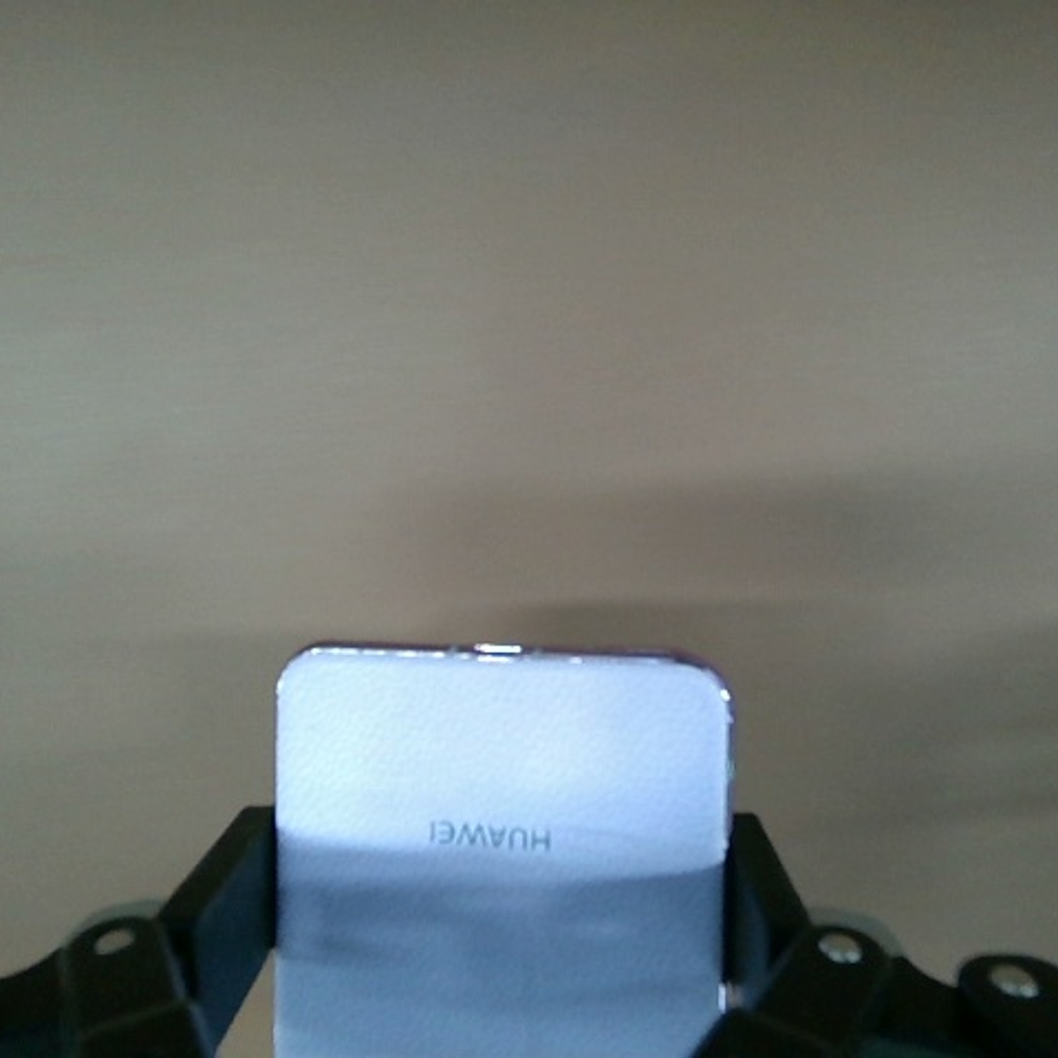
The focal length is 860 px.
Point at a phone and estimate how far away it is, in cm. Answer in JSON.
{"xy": [503, 816], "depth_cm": 13.4}
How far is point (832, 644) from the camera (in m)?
0.233
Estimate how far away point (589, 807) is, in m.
0.133
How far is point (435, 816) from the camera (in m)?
0.135
